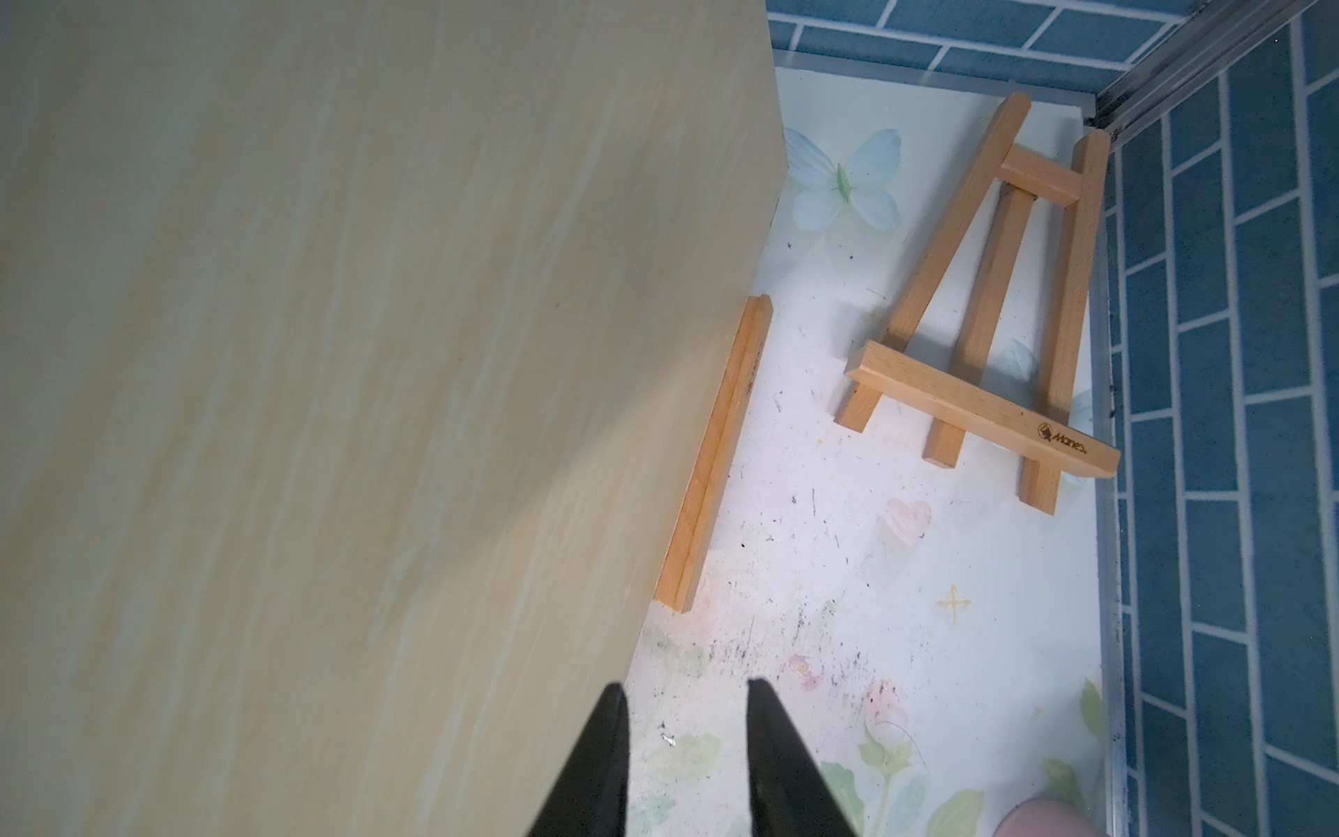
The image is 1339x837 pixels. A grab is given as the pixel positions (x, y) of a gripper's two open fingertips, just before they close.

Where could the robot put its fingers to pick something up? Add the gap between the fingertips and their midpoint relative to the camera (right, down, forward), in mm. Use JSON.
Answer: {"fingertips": [[964, 464], [983, 378]], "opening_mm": 64, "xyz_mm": [225, -10, 355]}

